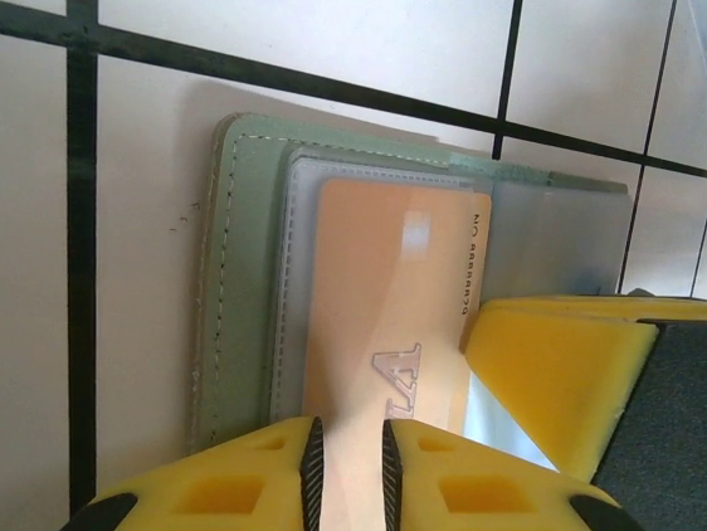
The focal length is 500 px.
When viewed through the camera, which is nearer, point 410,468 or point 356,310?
point 410,468

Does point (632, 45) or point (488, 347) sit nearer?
point (488, 347)

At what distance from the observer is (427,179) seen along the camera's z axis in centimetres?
10.8

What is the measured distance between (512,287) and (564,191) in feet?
0.12

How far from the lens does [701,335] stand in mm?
90

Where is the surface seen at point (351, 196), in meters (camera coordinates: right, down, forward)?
(0.000, -0.013, 0.095)

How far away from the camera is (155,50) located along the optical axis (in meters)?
0.07

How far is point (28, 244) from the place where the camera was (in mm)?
67

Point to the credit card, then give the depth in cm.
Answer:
(389,287), 10.5 cm

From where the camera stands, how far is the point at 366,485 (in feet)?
0.37

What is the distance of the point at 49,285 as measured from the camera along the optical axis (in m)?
0.07

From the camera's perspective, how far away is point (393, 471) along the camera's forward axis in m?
0.08

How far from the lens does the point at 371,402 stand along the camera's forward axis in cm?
10.8

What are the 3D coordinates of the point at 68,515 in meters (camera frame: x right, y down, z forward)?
(-0.045, 0.040, 0.078)

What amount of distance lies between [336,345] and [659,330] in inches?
2.36

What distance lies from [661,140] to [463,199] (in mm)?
136

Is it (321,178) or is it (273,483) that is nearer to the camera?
(273,483)

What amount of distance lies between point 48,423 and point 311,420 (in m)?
0.04
